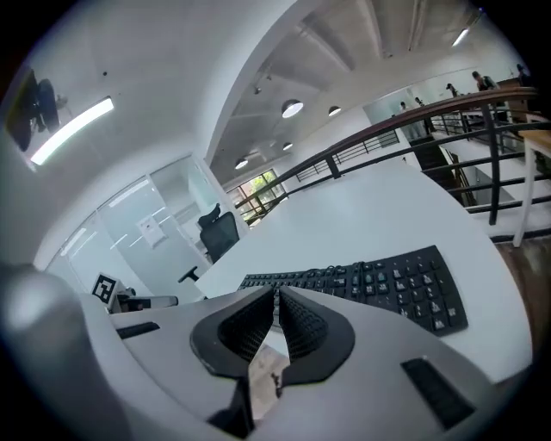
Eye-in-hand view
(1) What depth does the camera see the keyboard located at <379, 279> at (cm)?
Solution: 14.5 cm
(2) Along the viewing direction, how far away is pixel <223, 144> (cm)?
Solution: 371.8 cm
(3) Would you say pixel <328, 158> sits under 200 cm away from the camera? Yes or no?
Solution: Yes
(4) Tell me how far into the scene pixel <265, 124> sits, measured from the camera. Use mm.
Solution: 3961 mm
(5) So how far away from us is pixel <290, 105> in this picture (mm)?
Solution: 1953 mm
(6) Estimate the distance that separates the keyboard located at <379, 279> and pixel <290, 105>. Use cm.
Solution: 290.5 cm
